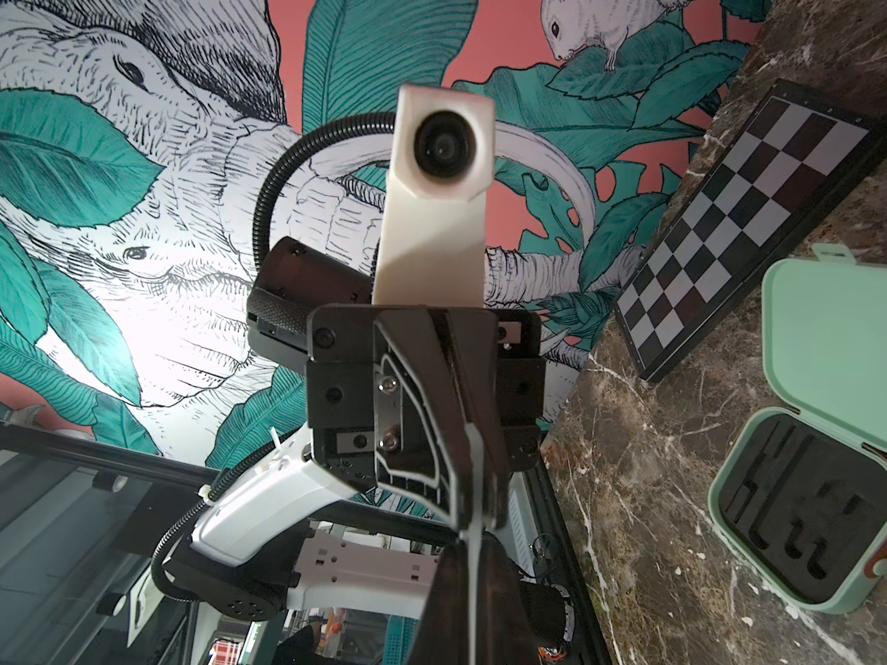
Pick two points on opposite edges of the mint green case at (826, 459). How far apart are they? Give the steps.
Actual size ≈ 21.1 cm
Edges: (791, 601), (876, 265)
Size in pixels = √((876 - 791)² + (601 - 265)²) = 347 px
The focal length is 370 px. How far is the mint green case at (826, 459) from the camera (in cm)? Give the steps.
Distance from the camera = focal length · actual size / size in pixels = 370 · 21.1 / 347 = 22.5 cm
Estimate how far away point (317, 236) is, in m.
0.57
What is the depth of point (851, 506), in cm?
24.1
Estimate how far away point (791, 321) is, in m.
0.27
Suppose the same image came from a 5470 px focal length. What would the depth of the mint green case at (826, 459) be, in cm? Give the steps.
Distance from the camera = focal length · actual size / size in pixels = 5470 · 21.1 / 347 = 332.6 cm
